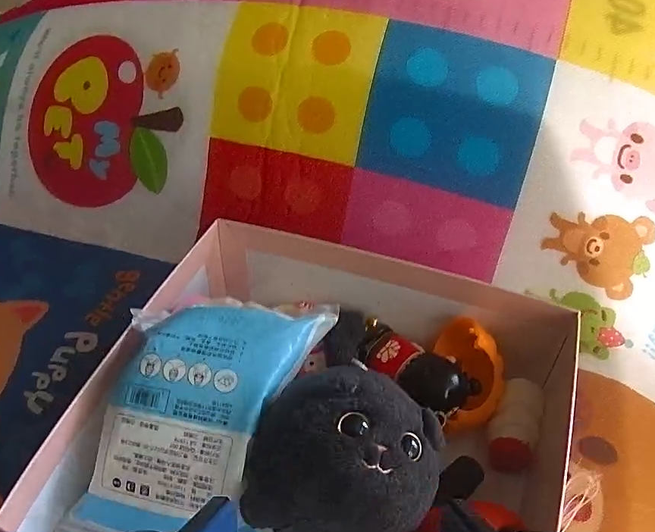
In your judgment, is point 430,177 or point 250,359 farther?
point 430,177

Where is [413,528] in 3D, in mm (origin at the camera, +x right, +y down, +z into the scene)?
(33, 98, 196)

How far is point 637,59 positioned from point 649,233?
0.105 m

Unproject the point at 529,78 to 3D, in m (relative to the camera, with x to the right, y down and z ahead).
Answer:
(0.114, -0.112, 0.301)

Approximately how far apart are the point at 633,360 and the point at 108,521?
1.038ft

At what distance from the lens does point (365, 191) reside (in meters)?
0.350

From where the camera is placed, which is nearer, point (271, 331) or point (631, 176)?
point (271, 331)

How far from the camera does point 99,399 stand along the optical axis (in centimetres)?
22.3

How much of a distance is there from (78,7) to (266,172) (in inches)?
8.92

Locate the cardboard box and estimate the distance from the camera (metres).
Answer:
(568, 410), 0.214 metres

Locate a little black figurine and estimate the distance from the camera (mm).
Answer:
(424,368), 269 mm

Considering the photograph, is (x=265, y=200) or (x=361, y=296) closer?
(x=361, y=296)

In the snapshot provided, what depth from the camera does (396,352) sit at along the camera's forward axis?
0.924 feet

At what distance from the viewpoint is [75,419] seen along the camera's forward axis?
8.24 inches

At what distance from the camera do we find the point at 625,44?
0.282 meters

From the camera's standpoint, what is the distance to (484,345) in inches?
10.41

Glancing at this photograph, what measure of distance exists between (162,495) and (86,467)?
0.044 m

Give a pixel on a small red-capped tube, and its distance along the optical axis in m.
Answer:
[515, 433], 0.250 m

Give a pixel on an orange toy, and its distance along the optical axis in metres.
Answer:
[474, 349], 0.270 metres

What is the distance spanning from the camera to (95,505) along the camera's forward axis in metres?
0.192

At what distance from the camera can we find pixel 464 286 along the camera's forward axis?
0.892 feet
